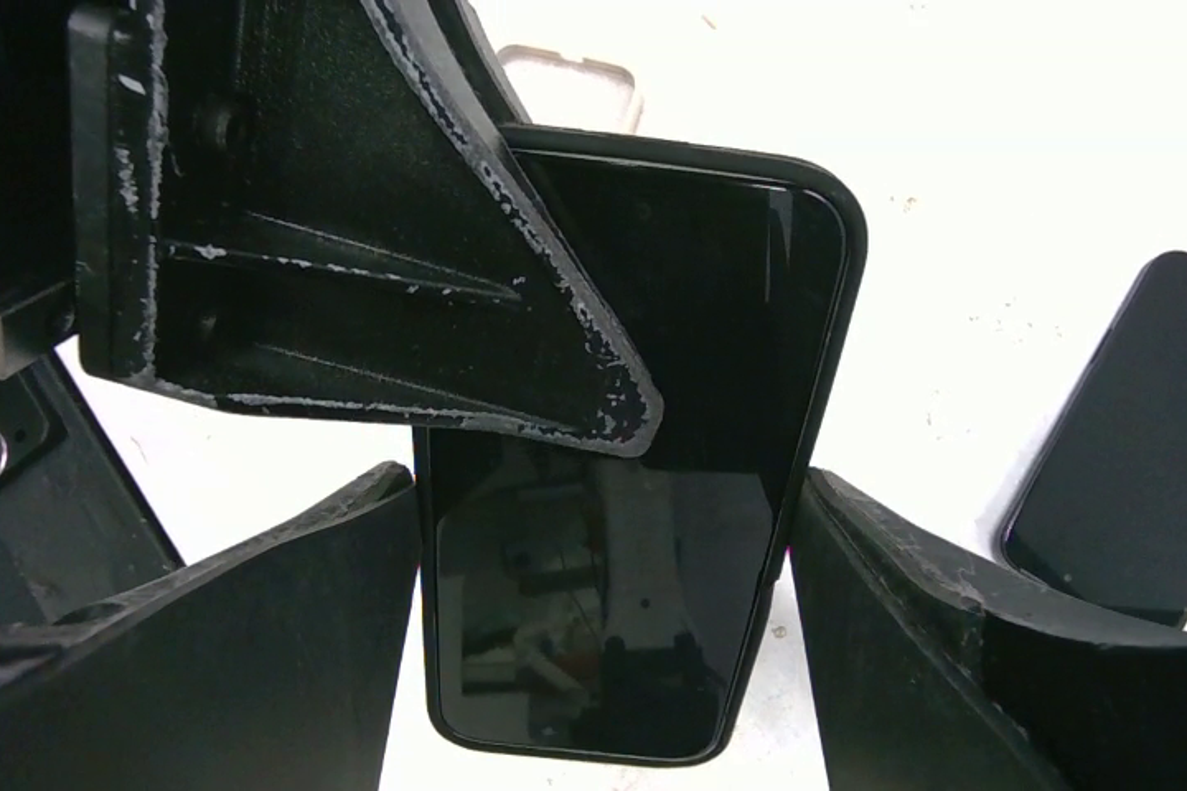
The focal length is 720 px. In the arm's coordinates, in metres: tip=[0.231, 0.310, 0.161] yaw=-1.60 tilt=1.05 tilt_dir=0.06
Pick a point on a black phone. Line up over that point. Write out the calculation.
Black phone: pixel (1151, 465)
Spot straight below the gripper: (605, 482)
Error right in the picture ≈ 0.189 m
Error up in the picture ≈ 0.013 m
Picture right, in the arm's axes = (cos(yaw), sin(yaw)) = (cos(-1.60), sin(-1.60)) = (-0.029, -1.000)
Picture up, in the arm's axes = (-sin(yaw), cos(yaw)) = (1.000, -0.029)
Move = error right × picture right + error up × picture up = 0.189 × (-0.029, -1.000) + 0.013 × (1.000, -0.029) = (0.008, -0.189) m
Goal = tip + move = (0.231, 0.310) + (0.008, -0.189) = (0.239, 0.121) m
Length of the move = √(0.008² + (-0.189)²) = 0.189 m
Lined up already (within 0.02 m)? 0.189 ≥ 0.02, so no
